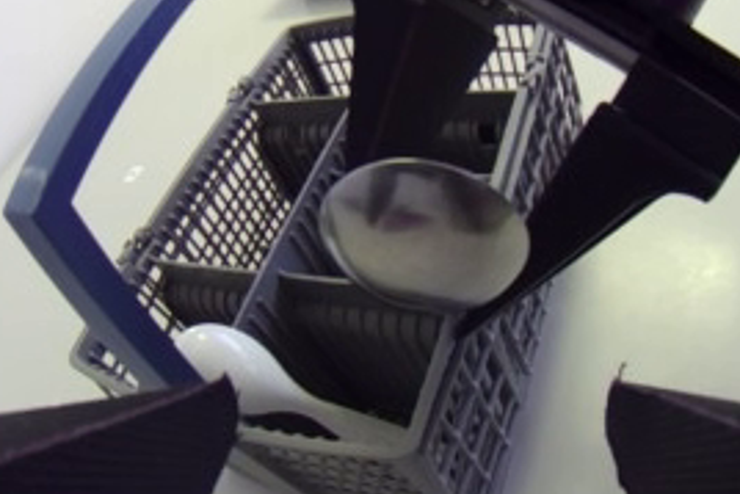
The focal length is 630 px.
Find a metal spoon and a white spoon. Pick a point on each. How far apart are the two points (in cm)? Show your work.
Metal spoon: pixel (423, 227), depth ≈ 13.0 cm
White spoon: pixel (227, 354), depth ≈ 19.0 cm
Difference across the image ≈ 7.3 cm
Depth difference = 19.0 - 13.0 = 6.0 cm
Total distance = √(difference across the image² + depth difference²) = √(7.3² + 6.0²) = 9.4 cm
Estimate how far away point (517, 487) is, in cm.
25.6
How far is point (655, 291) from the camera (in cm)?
29.8
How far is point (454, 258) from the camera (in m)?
0.130
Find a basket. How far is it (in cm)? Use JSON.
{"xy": [349, 340], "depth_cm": 22.9}
